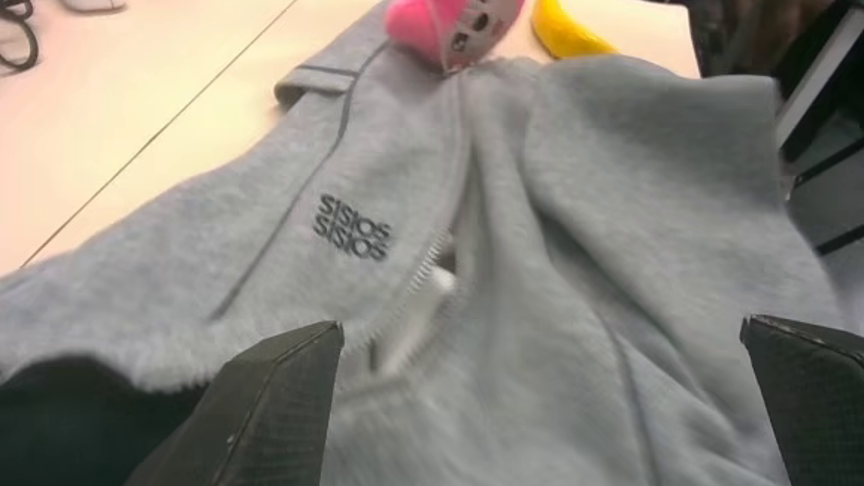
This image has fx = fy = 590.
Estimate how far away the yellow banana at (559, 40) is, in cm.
48.7
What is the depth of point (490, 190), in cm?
29.6
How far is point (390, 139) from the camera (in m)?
0.306
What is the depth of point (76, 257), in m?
0.216
